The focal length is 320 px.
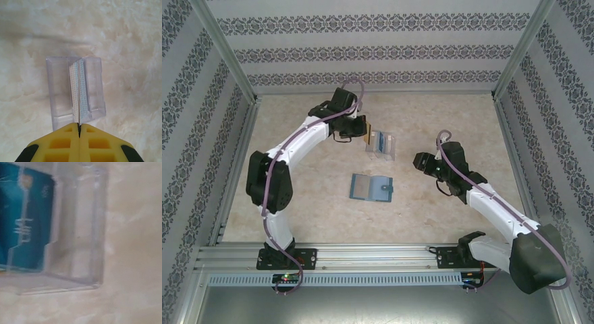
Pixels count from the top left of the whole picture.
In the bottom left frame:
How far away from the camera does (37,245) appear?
27.4 centimetres

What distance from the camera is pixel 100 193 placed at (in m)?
0.29

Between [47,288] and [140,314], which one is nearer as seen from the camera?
[140,314]

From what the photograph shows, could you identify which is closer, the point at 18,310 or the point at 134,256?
the point at 134,256

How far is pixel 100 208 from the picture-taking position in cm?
28.1

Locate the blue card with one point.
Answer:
(13, 218)

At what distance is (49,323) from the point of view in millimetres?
278

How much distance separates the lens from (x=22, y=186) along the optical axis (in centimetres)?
27.9

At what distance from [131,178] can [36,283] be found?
0.12 metres

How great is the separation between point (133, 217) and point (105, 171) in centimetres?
5.8

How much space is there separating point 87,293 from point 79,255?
35mm

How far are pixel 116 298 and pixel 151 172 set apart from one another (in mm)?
104

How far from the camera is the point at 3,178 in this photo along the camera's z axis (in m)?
0.28

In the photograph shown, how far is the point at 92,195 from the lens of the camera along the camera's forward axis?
0.29 m

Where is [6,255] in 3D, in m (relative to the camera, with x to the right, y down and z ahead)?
(-0.058, 0.010, 0.256)

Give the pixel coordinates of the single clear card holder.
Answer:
(78, 227)

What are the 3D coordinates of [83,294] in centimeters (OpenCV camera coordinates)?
(0.2, 4.2, 26.5)

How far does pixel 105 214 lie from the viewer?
10.84 inches
